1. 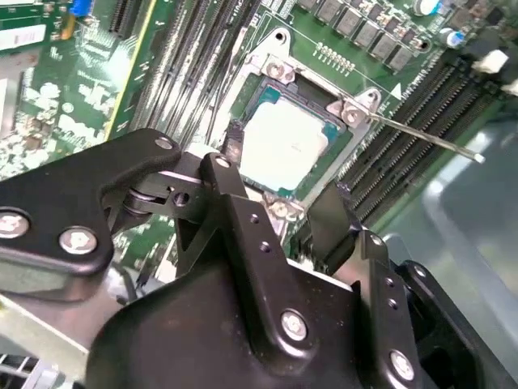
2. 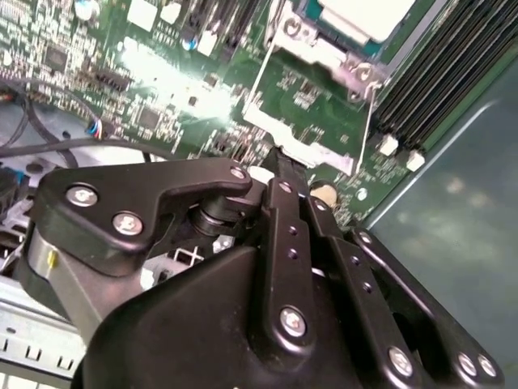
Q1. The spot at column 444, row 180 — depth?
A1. approximately 7.3 inches

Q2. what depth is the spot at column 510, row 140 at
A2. approximately 6.2 inches

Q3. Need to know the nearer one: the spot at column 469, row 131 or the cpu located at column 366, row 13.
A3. the cpu located at column 366, row 13

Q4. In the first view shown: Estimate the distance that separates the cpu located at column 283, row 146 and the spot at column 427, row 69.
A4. approximately 3.1 inches

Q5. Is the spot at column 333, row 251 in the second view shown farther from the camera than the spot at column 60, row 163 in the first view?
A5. yes

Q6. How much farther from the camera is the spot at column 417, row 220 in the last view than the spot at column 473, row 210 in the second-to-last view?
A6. 1.6 inches

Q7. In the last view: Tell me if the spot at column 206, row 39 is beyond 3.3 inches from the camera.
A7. yes

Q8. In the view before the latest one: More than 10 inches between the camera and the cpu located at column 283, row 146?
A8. no

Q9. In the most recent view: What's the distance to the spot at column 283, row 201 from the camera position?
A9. approximately 4.3 inches

